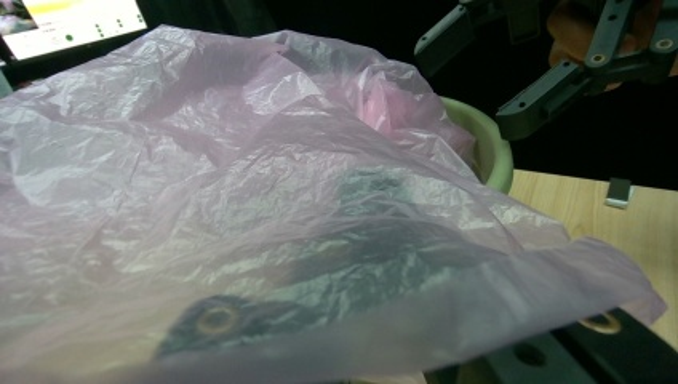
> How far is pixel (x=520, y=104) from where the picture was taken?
0.170 metres.
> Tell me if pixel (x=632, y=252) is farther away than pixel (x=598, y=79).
Yes.
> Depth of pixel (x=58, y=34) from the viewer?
1.523 metres.
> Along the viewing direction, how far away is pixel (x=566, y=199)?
0.435 metres.
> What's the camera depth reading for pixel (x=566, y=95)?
0.167 metres.
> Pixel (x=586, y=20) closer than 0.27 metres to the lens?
Yes.
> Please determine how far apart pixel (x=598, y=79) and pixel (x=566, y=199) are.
0.326 metres.
